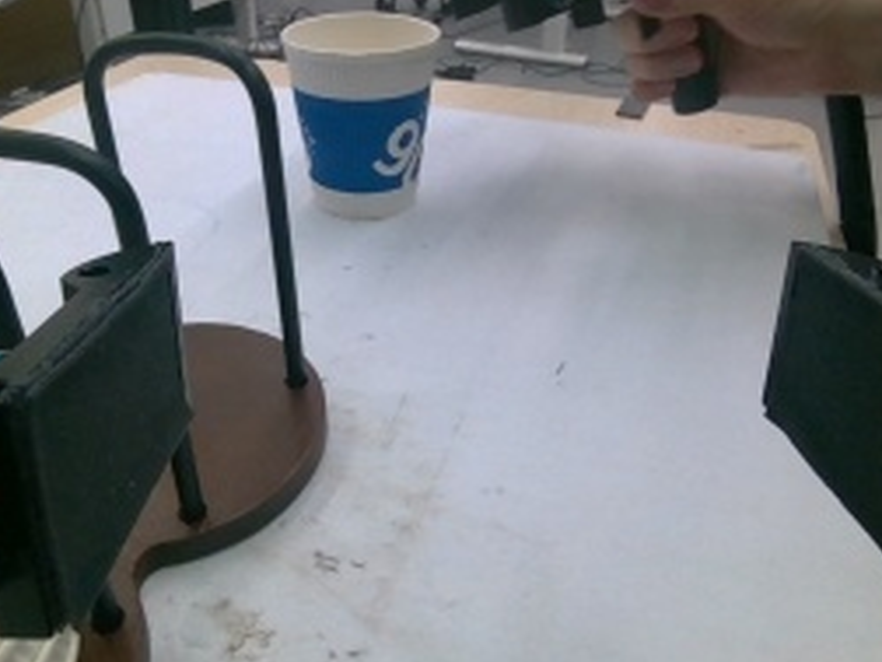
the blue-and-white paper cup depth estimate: 37.2 cm.
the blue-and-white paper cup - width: 6.4 cm.
